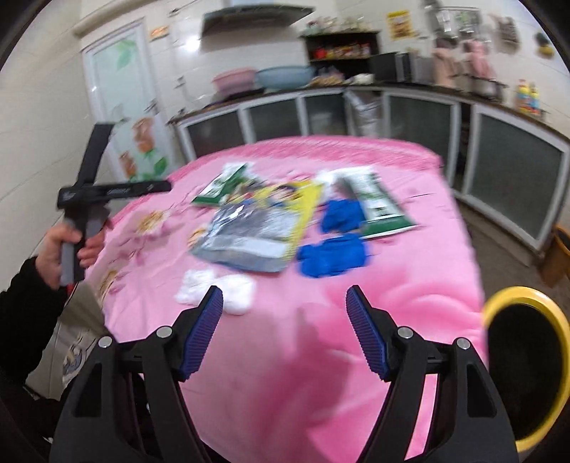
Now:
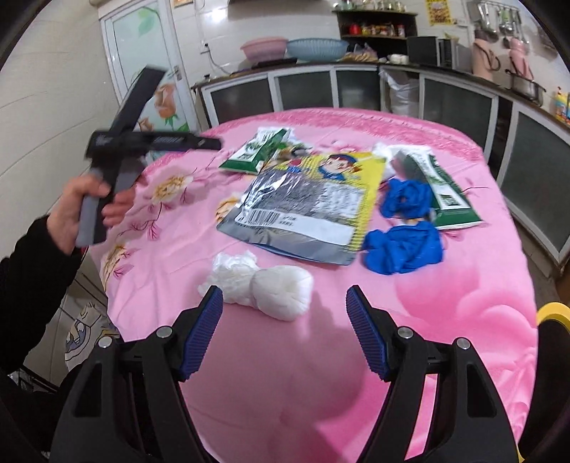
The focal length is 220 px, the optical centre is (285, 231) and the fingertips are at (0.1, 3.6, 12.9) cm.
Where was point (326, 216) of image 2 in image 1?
[269, 237]
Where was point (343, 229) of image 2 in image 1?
[281, 245]
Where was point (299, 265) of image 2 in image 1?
[248, 275]
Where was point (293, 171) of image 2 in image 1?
[247, 203]
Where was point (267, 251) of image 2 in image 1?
[225, 267]
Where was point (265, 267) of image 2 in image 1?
[221, 278]
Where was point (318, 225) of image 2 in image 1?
[263, 244]
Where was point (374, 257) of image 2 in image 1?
[307, 265]
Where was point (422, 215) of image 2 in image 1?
[352, 228]
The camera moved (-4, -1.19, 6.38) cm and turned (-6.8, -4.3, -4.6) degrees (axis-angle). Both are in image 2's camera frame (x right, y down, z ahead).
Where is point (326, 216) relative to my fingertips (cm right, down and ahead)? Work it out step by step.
In image 1: (269, 237)
Lens distortion: small
Without the rotation = (269, 237) rotated by (6.8, 4.3, 4.6) degrees = (286, 210)
Shift in x = 286 - 326 = -40 px
Pixels from centre = 286 - 285 = 1 px
Depth = (focal length * move right - pixels from centre * move ahead) / shift = (220 * (-4) - 1 * 6.38) / (-40) = (-880 - 6.38) / (-40) = -886.38 / (-40) = 22.2 cm
Right of the camera = (x - centre x) * depth / focal length = (326 - 285) * 22.2 / 220 = 4.1 cm
Down from the camera = (y - centre y) * depth / focal length = (216 - 231) * 22.2 / 220 = -1.5 cm
Offset = (right, down, depth) - fingertips = (4.1, -1.5, 22.2) - (0.1, 3.6, 12.9) = (4.0, -5.1, 9.3) cm
Between the fingers? no
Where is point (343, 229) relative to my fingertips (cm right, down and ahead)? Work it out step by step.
In image 1: (281, 245)
Lens distortion: small
Without the rotation = (281, 245) rotated by (6.8, 4.3, 4.6) degrees = (297, 219)
Shift in x = 297 - 343 = -46 px
Pixels from centre = 297 - 285 = 12 px
Depth = (focal length * move right - pixels from centre * move ahead) / shift = (220 * (-4) - 12 * 6.38) / (-46) = (-880 - 76.56) / (-46) = -956.56 / (-46) = 20.8 cm
Right of the camera: about 5.7 cm
Down from the camera: about -0.2 cm
Offset = (right, down, depth) - fingertips = (5.7, -0.2, 20.8) - (0.1, 3.6, 12.9) = (5.6, -3.8, 7.9) cm
Between the fingers? no
